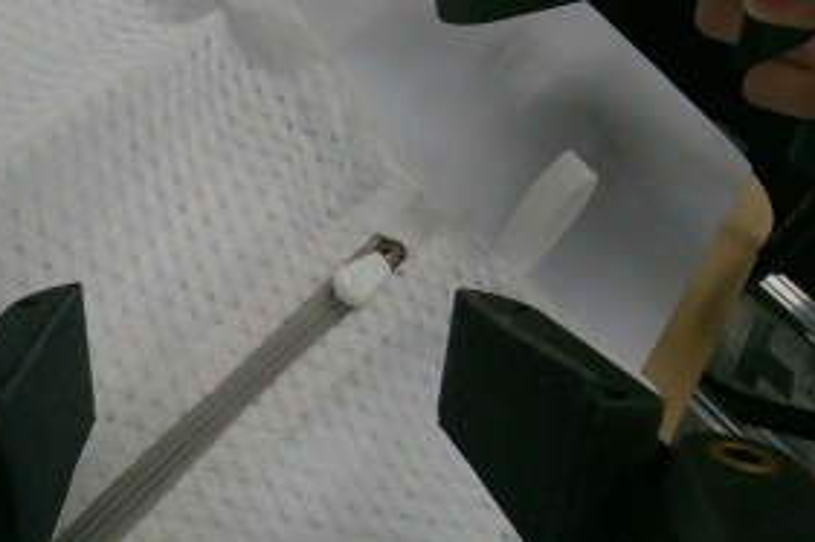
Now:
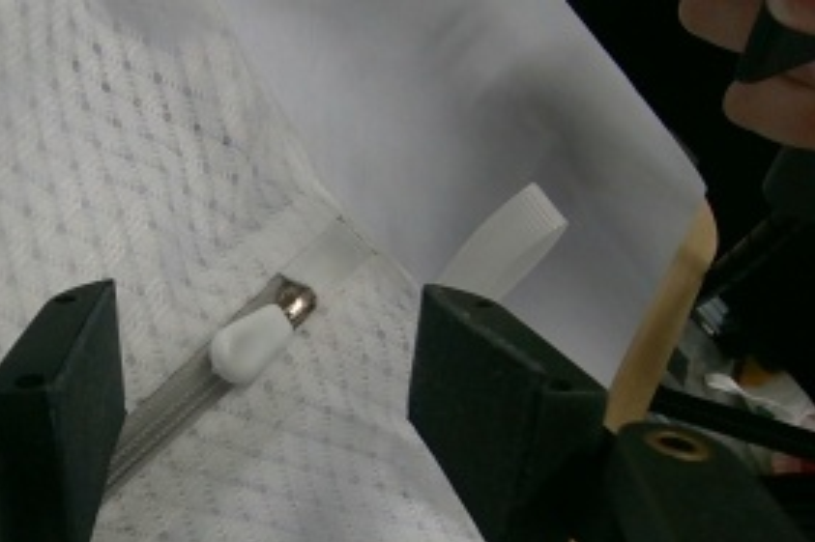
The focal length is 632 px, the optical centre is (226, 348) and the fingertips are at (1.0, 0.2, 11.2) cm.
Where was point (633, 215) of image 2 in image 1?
[677, 195]
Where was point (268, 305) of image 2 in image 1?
[372, 253]
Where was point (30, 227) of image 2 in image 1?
[202, 203]
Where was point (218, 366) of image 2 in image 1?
[341, 293]
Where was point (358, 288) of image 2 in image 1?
[438, 242]
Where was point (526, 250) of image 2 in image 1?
[567, 200]
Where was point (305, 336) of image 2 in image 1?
[400, 276]
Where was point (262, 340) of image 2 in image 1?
[370, 277]
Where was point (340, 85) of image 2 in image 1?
[415, 97]
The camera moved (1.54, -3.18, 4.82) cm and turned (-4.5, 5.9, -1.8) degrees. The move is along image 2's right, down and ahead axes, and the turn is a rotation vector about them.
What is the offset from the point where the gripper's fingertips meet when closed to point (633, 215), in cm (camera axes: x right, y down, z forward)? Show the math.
Same point in image 1: (677, 195)
Lens distortion: small
Corrected for the turn = (677, 195) rotated by (4.5, -5.9, 1.8) degrees = (598, 166)
Shift in y = 166 - 215 = -49 px
Pixels from centre = 166 - 348 = -182 px
Depth = (focal length * move down - pixels from centre * move ahead) / shift = (632 * (-3.18) - (-182) * 4.82) / (-49) = (-2009.76 - (-877.24)) / (-49) = -1132.52 / (-49) = 23.1 cm
Right of the camera ~ 15.1 cm
Down from the camera ~ -4.9 cm
Offset = (right, down, depth) - fingertips = (15.1, -4.9, 23.1) - (1.0, 0.2, 11.2) = (14.1, -5.1, 11.9) cm
Is that point where the fingertips would close? no
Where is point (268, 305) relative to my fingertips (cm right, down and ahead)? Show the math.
Same point in image 1: (372, 253)
Lens distortion: small
Corrected for the turn = (372, 253) rotated by (4.5, -5.9, 1.8) degrees = (310, 207)
Shift in y = 207 - 305 = -98 px
Pixels from centre = 207 - 348 = -141 px
Depth = (focal length * move down - pixels from centre * move ahead) / shift = (632 * (-3.18) - (-141) * 4.82) / (-98) = (-2009.76 - (-679.62)) / (-98) = -1330.14 / (-98) = 13.6 cm
Right of the camera = (x - centre x) * depth / focal length = (268 - 226) * 13.6 / 632 = 0.9 cm
Down from the camera = (y - centre y) * depth / focal length = (305 - 348) * 13.6 / 632 = -0.9 cm
Offset = (right, down, depth) - fingertips = (0.9, -0.9, 13.6) - (1.0, 0.2, 11.2) = (-0.1, -1.1, 2.4) cm
Is that point where the fingertips would close? no
